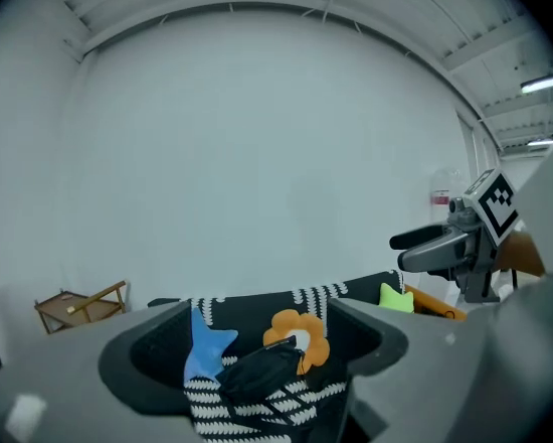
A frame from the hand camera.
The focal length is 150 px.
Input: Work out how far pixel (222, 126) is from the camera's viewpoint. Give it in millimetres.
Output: 643 millimetres or so.
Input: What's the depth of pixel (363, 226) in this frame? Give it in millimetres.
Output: Pixel (363, 226) sits about 809 millimetres away.
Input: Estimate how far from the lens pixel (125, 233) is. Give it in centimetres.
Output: 57.4 centimetres from the camera.
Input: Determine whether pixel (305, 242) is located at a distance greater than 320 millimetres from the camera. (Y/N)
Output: Y
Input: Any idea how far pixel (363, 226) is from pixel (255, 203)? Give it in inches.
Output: roughly 23.9 inches
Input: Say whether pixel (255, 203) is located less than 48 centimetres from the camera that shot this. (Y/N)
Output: N
